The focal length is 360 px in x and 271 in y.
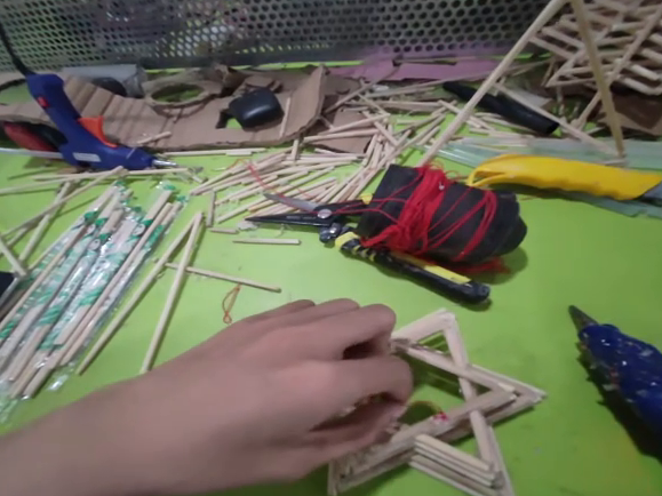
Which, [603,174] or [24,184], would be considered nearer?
[603,174]

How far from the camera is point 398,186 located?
0.705 feet

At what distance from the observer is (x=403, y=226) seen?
0.213m

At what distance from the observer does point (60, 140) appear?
14.25 inches

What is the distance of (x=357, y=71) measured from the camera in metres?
0.425

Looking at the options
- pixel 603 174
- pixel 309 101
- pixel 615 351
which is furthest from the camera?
pixel 309 101

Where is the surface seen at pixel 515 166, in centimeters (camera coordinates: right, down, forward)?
(13.7, -7.9, 28.3)

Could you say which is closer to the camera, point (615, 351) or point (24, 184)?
point (615, 351)

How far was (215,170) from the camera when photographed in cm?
35.8

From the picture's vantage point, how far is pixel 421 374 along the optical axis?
0.216m

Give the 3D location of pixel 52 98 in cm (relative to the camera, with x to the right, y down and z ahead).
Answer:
(-25.2, -17.7, 31.7)

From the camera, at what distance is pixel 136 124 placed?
39.7 cm

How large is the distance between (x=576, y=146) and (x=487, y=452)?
0.305 m

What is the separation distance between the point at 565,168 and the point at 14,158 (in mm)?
574

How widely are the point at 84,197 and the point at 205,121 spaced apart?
167mm

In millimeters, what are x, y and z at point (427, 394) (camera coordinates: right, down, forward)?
(57, 116, 209)

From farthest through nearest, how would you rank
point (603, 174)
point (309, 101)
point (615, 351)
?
point (309, 101)
point (603, 174)
point (615, 351)

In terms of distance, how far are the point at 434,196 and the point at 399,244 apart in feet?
0.137

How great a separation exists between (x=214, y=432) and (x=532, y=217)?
27.5 centimetres

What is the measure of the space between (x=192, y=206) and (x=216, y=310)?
5.41 inches

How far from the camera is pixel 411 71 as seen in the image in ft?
1.322

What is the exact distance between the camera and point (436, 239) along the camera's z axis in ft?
0.726
